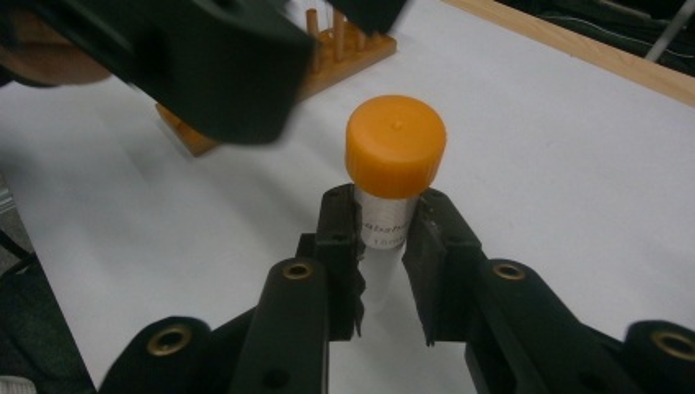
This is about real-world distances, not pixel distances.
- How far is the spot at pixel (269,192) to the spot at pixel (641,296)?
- about 255 mm
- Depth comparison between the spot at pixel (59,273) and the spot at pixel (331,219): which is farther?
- the spot at pixel (59,273)
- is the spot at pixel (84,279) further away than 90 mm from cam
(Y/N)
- Y
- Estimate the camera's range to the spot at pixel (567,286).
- about 225 mm
